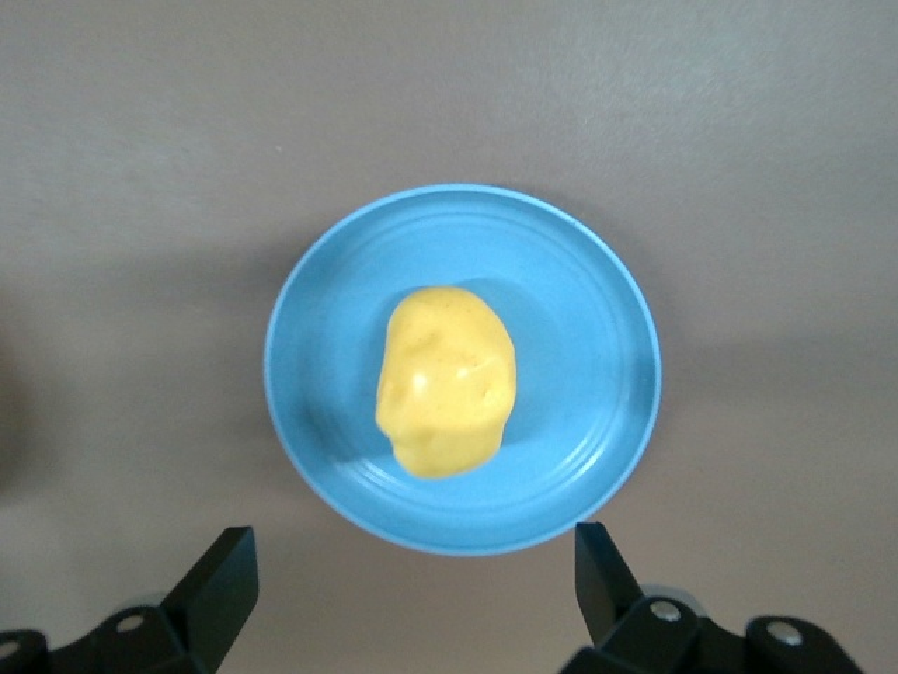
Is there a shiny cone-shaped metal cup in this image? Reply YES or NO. NO.
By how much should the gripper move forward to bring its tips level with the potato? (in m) 0.079
